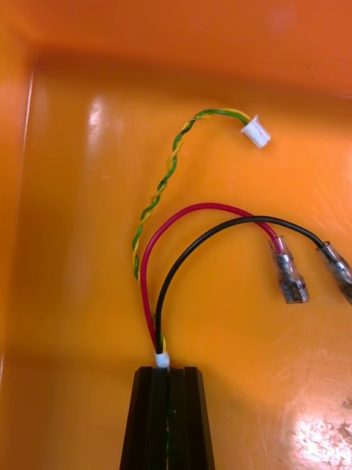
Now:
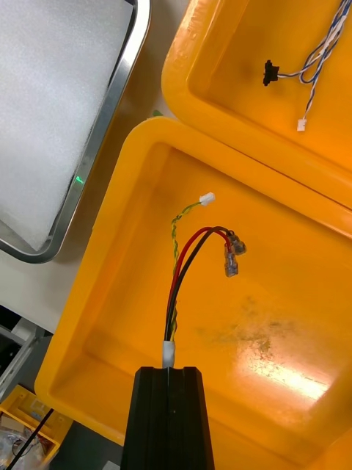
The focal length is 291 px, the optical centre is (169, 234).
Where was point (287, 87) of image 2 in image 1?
out of view
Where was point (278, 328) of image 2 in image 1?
out of view
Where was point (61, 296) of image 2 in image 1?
out of view
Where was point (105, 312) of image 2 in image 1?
out of view
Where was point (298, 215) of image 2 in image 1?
out of view
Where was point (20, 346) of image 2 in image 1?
out of view
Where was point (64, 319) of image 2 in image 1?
out of view
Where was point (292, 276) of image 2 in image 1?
out of view
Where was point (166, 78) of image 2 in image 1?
out of view
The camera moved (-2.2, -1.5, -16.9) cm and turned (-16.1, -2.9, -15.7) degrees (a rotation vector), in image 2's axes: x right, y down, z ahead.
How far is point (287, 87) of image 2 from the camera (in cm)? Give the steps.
Same point in image 1: out of view, so can't triangulate
Depth by eye ≈ 20.9 cm
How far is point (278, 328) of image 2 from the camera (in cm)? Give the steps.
Same point in image 1: out of view, so can't triangulate
Depth by eye ≈ 28.2 cm
